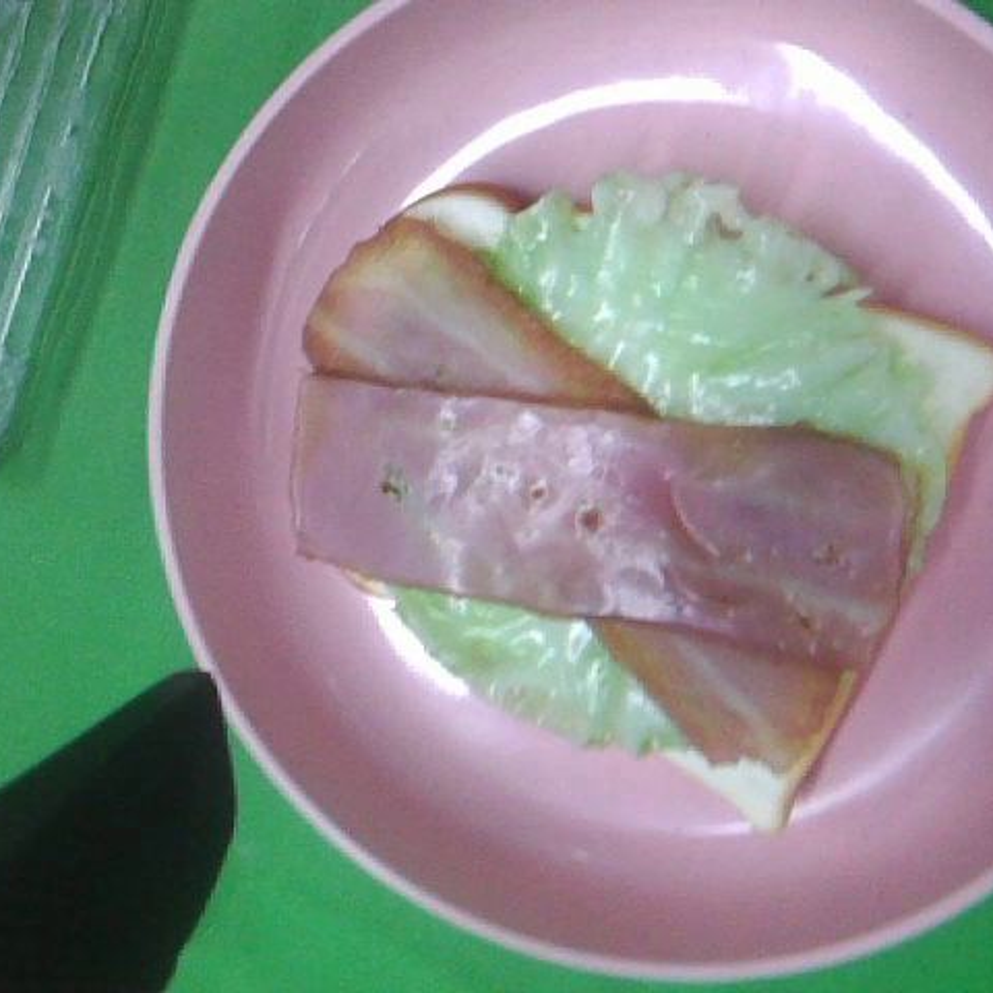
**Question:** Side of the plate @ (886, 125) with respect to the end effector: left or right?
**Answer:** right

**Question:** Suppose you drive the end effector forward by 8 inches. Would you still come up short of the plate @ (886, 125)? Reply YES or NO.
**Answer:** NO

